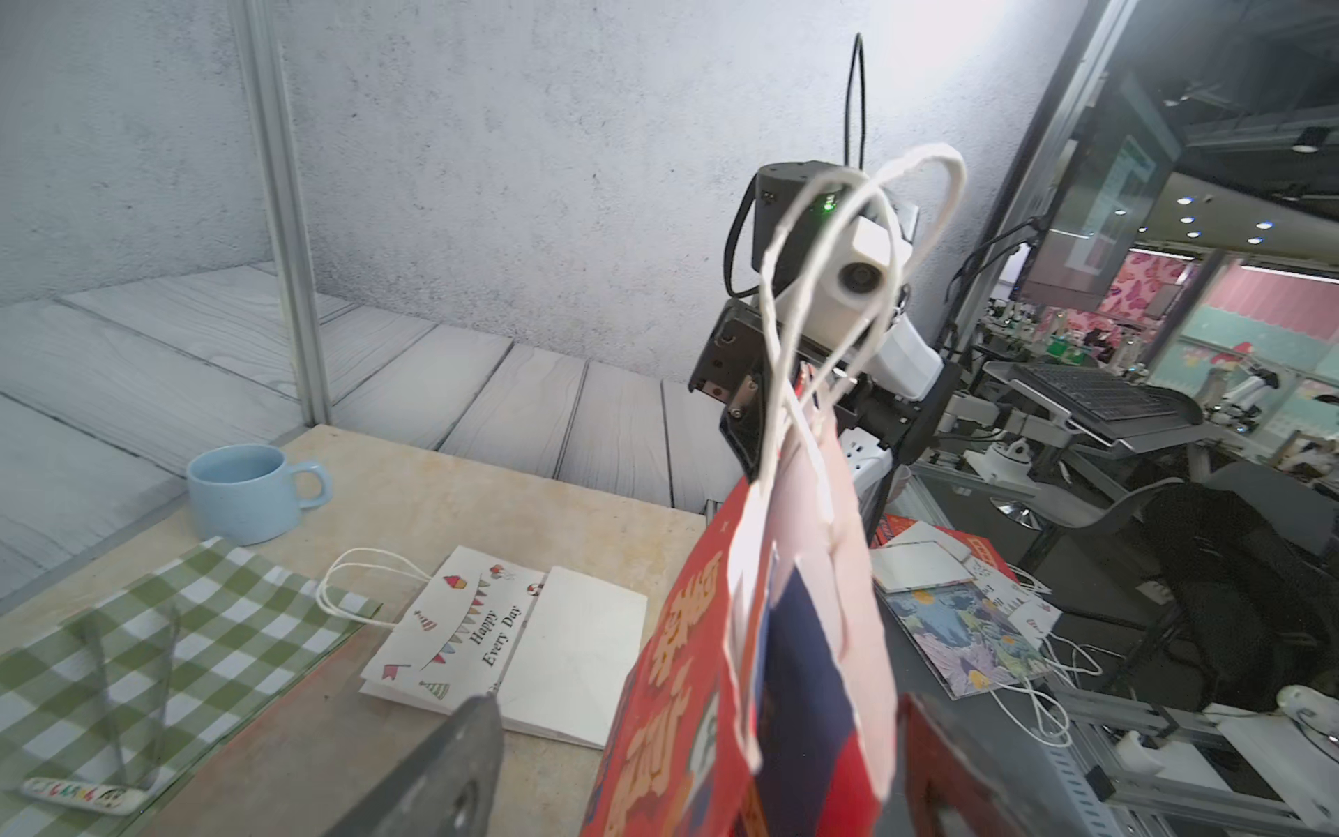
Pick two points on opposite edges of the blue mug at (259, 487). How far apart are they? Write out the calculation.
True size ≈ 11.3 cm
Edges: (253, 444), (268, 539)
Size in the image = √((268 - 253)² + (539 - 444)²) = 96 px
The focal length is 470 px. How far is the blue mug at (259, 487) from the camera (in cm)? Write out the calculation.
Depth = focal length · true size / size in the image = 470 · 11.3 / 96 = 55.3 cm
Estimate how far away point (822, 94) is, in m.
0.60
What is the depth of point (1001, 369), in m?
0.63
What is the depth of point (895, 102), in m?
0.60
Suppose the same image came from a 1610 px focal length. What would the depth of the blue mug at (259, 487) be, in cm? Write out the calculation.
Depth = focal length · true size / size in the image = 1610 · 11.3 / 96 = 189.5 cm
